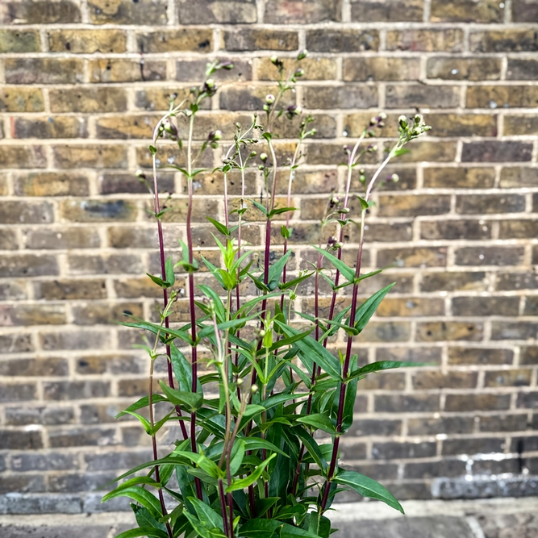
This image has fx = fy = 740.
Point column 76, row 461 has a depth from the camera of 2.23 meters.
The tall stem located at column 193, row 300 has a depth from the camera of 1.38 meters.
The dark brick located at column 496, row 152 has a depth from the camera of 2.10 meters.
The weathered brick located at column 87, row 41 has a depth from the camera of 1.97 meters.
Point column 102, row 274 has a depth from the camera of 2.10 meters.
Point column 76, row 326 has a depth from the camera of 2.13 meters.
The dark brick located at column 496, row 152 and the weathered brick located at column 87, row 41 are 1.17 meters apart.
The segment joining point column 76, row 461 and the tall stem located at column 193, row 300 has a length of 1.09 meters.
